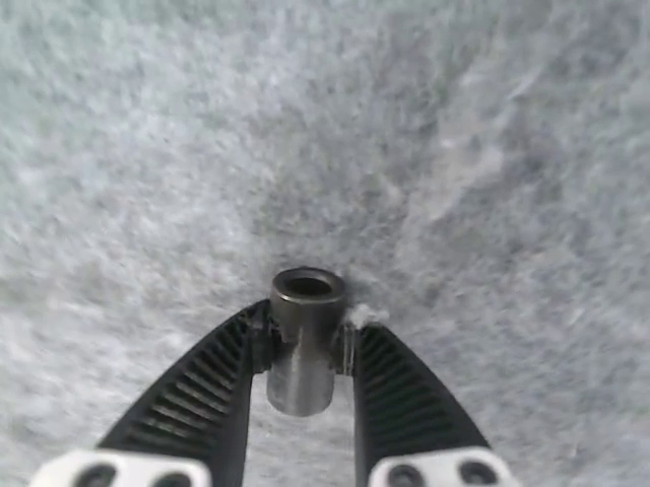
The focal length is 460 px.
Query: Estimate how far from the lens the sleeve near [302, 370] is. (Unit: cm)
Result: 11.2 centimeters, roughly.
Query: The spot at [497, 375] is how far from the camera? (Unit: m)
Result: Looks like 0.128 meters.
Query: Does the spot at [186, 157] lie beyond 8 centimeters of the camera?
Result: yes
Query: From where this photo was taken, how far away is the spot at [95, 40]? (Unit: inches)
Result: Around 3.9 inches.
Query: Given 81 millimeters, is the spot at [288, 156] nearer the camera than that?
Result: no
